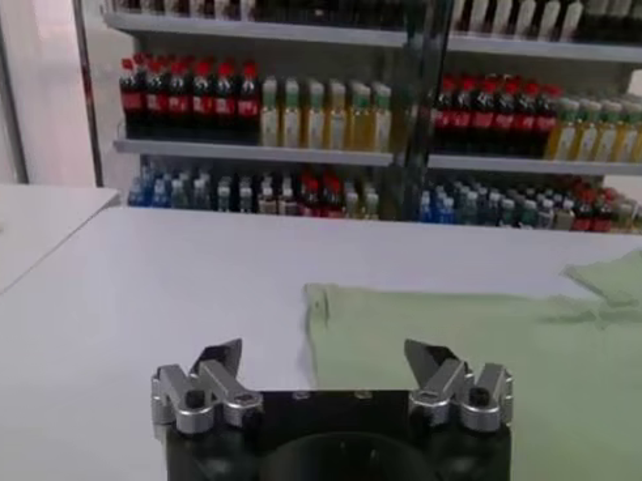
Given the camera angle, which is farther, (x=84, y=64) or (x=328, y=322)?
(x=84, y=64)

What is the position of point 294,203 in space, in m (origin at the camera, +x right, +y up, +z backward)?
(-0.090, 0.125, -1.461)

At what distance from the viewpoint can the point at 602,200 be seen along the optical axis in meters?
1.576

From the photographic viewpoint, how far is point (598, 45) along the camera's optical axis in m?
1.375

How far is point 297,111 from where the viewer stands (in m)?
1.376

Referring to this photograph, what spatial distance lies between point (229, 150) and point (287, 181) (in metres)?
0.283

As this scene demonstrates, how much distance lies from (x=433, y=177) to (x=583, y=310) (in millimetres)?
1317

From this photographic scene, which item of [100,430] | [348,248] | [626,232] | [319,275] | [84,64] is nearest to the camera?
[100,430]

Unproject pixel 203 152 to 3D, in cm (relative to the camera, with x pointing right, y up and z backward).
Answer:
(-37.5, 28.0, -135.6)

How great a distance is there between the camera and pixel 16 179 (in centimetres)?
200.0

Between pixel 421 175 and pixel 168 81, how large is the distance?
835 millimetres

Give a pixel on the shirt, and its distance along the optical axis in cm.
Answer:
[506,353], 38.2 cm

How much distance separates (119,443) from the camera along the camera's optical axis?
25.7cm

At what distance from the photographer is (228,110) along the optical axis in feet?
4.422

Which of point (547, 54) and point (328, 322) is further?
point (547, 54)

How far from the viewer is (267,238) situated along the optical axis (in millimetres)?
551

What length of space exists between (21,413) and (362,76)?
161.9 centimetres

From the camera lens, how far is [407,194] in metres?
1.383
